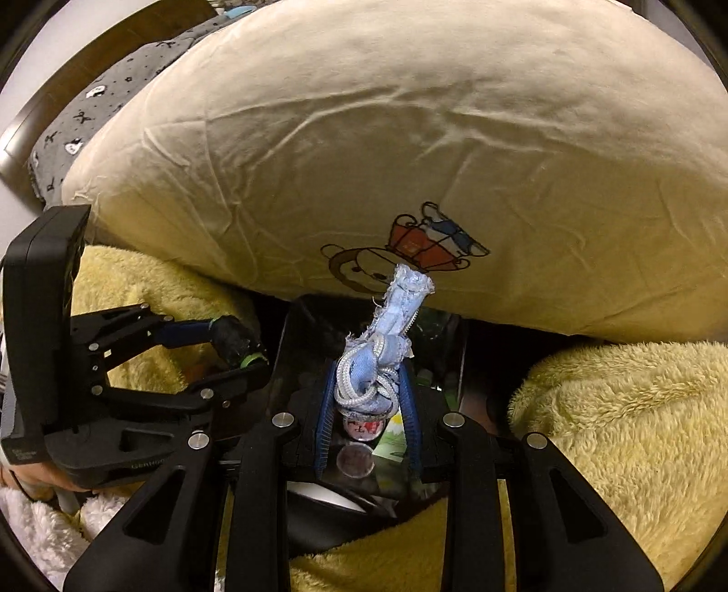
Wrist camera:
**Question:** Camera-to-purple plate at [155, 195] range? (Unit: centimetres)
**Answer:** No purple plate in view.

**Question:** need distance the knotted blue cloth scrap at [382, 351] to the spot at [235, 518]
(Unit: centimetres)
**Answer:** 8.3

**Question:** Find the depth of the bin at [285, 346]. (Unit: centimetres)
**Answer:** 30.9

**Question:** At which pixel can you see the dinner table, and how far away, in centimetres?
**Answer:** Not found.

